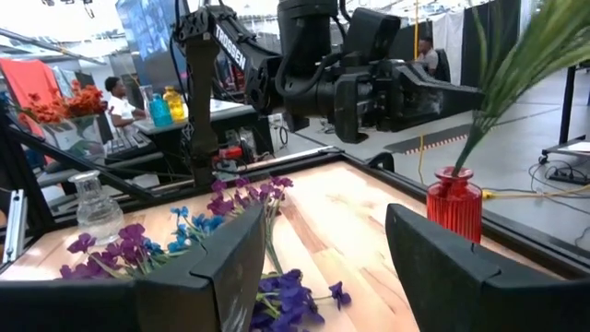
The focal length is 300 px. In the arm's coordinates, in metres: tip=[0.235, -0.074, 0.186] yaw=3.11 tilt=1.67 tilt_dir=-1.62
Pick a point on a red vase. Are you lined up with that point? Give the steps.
Red vase: pixel (454, 211)
Where the gripper would land, going straight down: below the picture
Error right in the picture ~ 0.128 m
Error up in the picture ~ 0.168 m
Picture right, in the arm's axes = (cos(yaw), sin(yaw)) = (cos(3.11), sin(3.11)) = (-1.000, 0.032)
Picture up, in the arm's axes = (-sin(yaw), cos(yaw)) = (-0.032, -1.000)
Move = error right * picture right + error up * picture up = 0.128 * (-1.000, 0.032) + 0.168 * (-0.032, -1.000) = (-0.133, -0.164) m
New position = tip + move = (0.235, -0.074) + (-0.133, -0.164) = (0.102, -0.238) m
Length of the move = sqrt((-0.133)**2 + (-0.164)**2) = 0.211 m
Lined up (within 0.02 m)? 0.211 >= 0.02, so no
